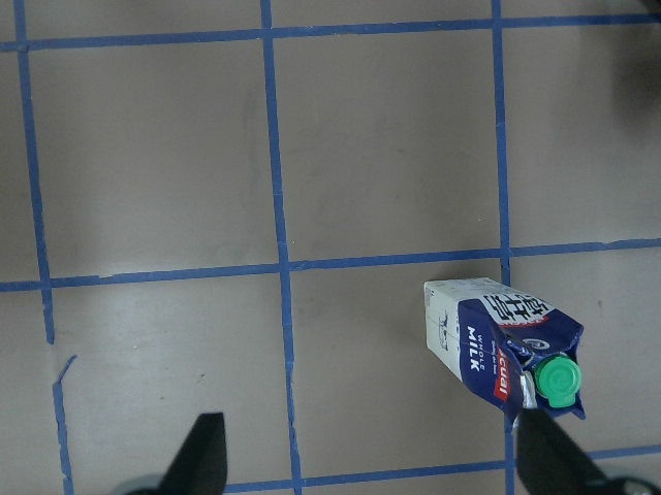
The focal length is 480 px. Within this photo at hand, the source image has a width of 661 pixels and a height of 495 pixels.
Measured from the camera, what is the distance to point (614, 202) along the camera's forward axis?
20.49 inches

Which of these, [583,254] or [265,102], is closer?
[265,102]

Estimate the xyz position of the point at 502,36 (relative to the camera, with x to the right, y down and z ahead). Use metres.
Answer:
(0.177, -0.220, 0.499)

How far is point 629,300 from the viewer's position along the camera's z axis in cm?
53.0

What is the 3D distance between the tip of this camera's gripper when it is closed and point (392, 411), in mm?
390

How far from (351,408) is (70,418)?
0.30 metres

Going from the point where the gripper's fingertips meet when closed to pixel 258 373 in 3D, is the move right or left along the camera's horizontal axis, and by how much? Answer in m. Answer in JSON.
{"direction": "left", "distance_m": 0.091}

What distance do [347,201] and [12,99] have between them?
352 millimetres

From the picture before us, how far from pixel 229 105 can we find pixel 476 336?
0.33m

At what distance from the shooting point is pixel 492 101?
0.50 m

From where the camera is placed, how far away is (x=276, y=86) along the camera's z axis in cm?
49.1

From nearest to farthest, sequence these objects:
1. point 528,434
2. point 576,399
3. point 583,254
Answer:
point 528,434, point 576,399, point 583,254

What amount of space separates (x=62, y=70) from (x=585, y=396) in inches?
25.78

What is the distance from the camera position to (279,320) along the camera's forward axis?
51.1 cm

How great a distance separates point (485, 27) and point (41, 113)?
1.514 ft

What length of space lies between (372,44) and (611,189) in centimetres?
30.0

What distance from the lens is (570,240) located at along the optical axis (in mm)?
521

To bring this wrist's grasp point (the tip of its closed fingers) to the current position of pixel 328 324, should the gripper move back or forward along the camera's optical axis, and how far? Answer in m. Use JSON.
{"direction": "forward", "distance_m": 0.354}

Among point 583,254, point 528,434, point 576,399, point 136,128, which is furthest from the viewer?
point 583,254

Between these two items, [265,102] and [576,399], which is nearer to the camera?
[576,399]

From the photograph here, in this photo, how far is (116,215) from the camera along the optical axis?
493 millimetres

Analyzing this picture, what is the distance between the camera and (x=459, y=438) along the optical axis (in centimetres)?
53.3

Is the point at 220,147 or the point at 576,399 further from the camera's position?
the point at 220,147

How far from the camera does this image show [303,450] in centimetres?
52.5

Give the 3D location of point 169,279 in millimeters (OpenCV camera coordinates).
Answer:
(-170, 34, 502)

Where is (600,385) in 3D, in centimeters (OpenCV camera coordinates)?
(30.0, 15.5, 53.7)

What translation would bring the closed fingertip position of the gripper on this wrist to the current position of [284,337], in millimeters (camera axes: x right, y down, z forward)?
(-63, 39, 353)
